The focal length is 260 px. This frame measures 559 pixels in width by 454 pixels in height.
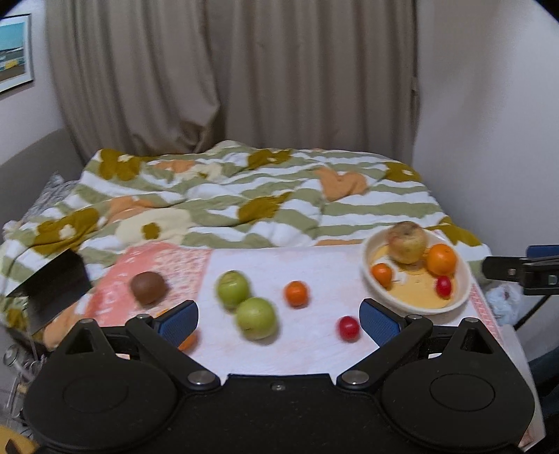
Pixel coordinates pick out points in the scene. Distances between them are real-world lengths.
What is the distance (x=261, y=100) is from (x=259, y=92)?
0.163 feet

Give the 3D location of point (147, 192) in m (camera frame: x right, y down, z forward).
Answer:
(-0.538, -0.208, 0.964)

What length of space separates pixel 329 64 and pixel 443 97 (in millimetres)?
615

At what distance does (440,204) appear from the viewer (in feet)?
3.553

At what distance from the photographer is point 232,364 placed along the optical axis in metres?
0.297

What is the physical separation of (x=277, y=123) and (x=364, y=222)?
2.880 feet

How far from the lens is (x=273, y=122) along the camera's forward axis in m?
1.381

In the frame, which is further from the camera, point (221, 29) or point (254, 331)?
point (221, 29)

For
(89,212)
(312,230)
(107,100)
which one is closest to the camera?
(312,230)

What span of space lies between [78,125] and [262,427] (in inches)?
72.99

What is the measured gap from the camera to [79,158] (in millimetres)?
1297

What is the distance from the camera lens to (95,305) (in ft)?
1.136

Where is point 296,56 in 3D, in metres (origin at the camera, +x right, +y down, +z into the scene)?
(0.094, -0.989, 1.119)

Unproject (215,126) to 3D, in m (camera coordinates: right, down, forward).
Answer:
(-0.354, -0.653, 1.330)

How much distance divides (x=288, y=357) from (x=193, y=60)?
1.352 meters

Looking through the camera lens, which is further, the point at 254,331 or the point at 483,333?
the point at 254,331

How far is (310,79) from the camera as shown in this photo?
1.187 m

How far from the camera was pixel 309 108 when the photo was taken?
4.276ft

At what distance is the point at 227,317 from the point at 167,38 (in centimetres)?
137.1

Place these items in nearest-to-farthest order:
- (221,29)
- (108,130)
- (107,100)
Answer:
1. (221,29)
2. (107,100)
3. (108,130)

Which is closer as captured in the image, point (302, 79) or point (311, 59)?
point (311, 59)

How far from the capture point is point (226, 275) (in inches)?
14.05

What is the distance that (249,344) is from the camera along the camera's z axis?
1.049 feet
